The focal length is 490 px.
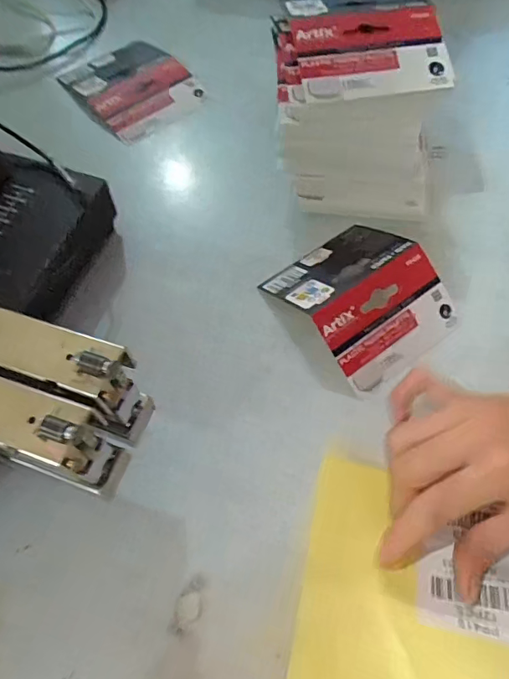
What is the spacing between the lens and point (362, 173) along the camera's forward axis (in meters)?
0.37

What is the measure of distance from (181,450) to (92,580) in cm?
8.6

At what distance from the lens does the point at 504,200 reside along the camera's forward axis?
0.41 metres

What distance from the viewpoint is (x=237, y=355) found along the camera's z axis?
0.34 metres

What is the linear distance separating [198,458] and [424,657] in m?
0.15

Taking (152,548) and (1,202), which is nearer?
(152,548)

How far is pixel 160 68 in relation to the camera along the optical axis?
476 mm

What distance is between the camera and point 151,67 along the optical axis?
474 millimetres

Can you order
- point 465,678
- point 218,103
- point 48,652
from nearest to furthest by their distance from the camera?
point 465,678 < point 48,652 < point 218,103

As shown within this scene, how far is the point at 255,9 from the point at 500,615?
1.967ft

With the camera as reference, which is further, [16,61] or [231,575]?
[16,61]

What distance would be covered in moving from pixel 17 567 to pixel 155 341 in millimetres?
156

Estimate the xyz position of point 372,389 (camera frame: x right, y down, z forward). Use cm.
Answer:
(7.7, 3.3, 31.9)

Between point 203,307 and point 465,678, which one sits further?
point 203,307

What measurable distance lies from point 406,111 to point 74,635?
0.38 meters

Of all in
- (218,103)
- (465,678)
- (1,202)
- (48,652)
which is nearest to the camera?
(465,678)

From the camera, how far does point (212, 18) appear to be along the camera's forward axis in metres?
0.54

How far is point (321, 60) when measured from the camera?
322 millimetres

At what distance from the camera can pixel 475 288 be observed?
361mm

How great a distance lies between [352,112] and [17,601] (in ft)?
1.18

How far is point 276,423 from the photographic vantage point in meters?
0.31

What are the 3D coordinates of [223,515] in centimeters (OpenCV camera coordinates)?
(-1.8, 10.3, 28.7)

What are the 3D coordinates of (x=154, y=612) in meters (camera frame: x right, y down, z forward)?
(-0.054, 0.147, 0.264)
